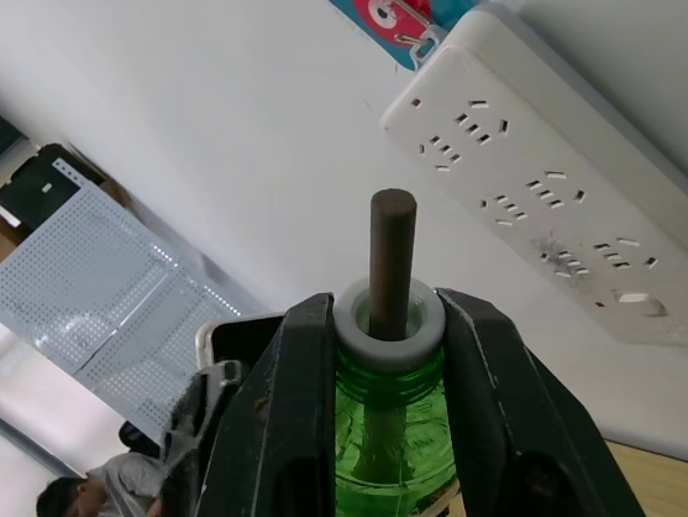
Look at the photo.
Please tell me the depth of the bare brown wick @ column 392, row 257 as seen from the camera. Use cm. Roughly 8.1 cm.
Please tell me the depth of pixel column 325, row 84 as seen from the camera. Use cm. Roughly 31.0 cm.
Please tell me the depth of pixel column 539, row 197 as seen from the camera. Use cm. Roughly 21.7 cm.
Please tell me the depth of pixel column 313, row 126 as seen from the camera. Use cm. Roughly 36.9 cm.
Please tell me the depth of pixel column 392, row 230 as seen from the camera. Use cm. Roughly 7.9 cm.
Please tell me the depth of pixel column 269, row 358 as seen from the camera. Use cm. Roughly 7.7 cm.
